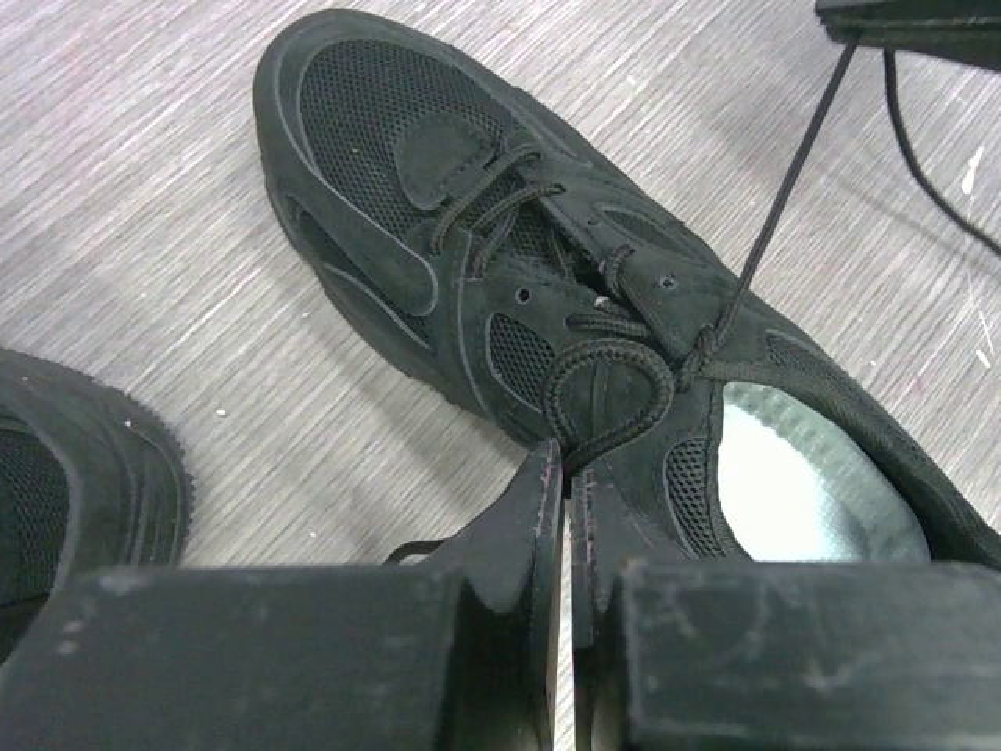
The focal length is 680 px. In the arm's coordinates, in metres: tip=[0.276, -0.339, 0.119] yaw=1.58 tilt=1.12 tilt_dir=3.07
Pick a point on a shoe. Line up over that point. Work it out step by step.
Shoe: at (52, 488)
Spot straight below the gripper: (520, 493)
Offset right in the picture ≈ -0.121 m
Offset up in the picture ≈ -0.005 m
Picture right, in the arm's axes = (cos(yaw), sin(yaw)) = (cos(1.58), sin(1.58)) = (-0.009, 1.000)
Picture up, in the arm's axes = (-sin(yaw), cos(yaw)) = (-1.000, -0.009)
Move = offset right × picture right + offset up × picture up = -0.121 × (-0.009, 1.000) + (-0.005) × (-1.000, -0.009) = (0.006, -0.121) m
Goal = tip + move = (0.276, -0.339) + (0.006, -0.121) = (0.282, -0.460) m
Length of the move = √(0.006² + (-0.121)²) = 0.121 m
Lined up already (within 0.02 m)? 0.121 ≥ 0.02, so no
